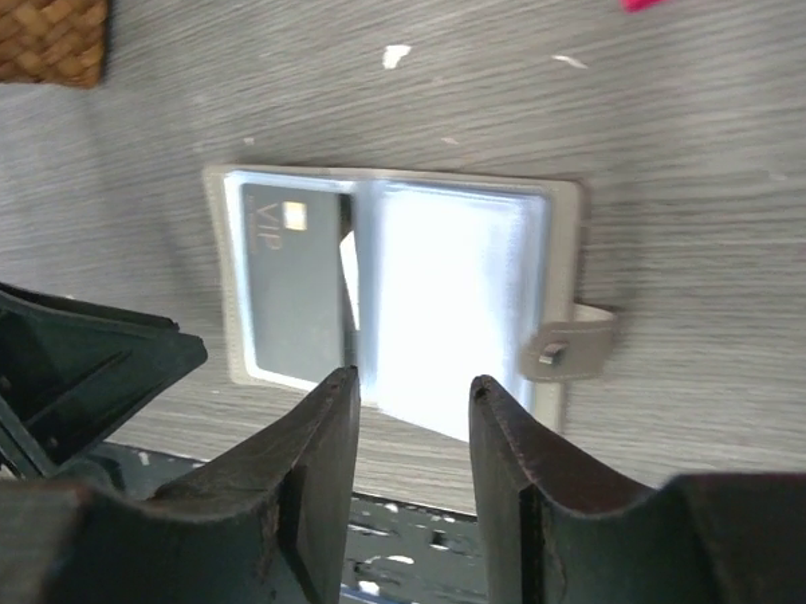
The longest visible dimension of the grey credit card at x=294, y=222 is 8.5 cm.
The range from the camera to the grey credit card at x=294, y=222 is 24.2 cm.
